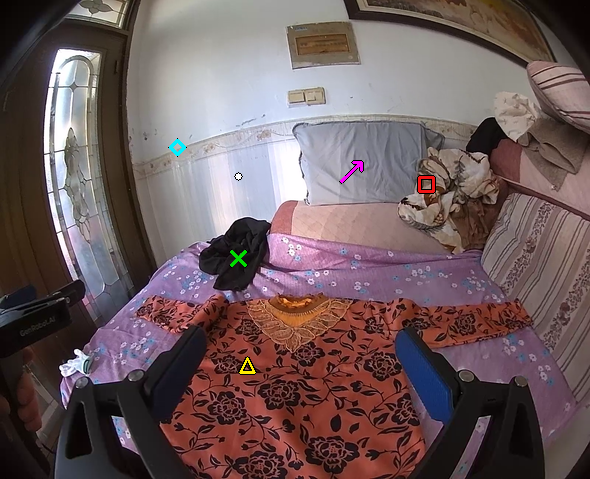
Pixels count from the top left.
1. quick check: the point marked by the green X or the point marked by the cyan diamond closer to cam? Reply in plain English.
Comparing the point marked by the green X and the point marked by the cyan diamond, the smaller distance from the camera belongs to the point marked by the green X.
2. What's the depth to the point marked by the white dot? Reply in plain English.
Judging by eye, the point marked by the white dot is 105.6 cm from the camera.
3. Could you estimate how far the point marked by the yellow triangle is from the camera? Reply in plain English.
The point marked by the yellow triangle has a depth from the camera of 43.3 cm.
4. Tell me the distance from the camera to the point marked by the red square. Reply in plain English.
From the lens, the point marked by the red square is about 76.5 cm away.
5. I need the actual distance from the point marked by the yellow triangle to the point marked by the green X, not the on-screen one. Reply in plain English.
The estimated distance from the point marked by the green X to the point marked by the yellow triangle is 45.1 cm.
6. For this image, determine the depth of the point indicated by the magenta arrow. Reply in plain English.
The depth of the point indicated by the magenta arrow is 85.3 cm.
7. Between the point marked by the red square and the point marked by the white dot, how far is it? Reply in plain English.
Straight-line distance, the point marked by the white dot to the point marked by the red square: 86.9 cm.
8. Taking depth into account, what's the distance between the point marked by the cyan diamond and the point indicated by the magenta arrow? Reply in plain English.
The distance separating the point marked by the cyan diamond and the point indicated by the magenta arrow is roughly 97.3 cm.
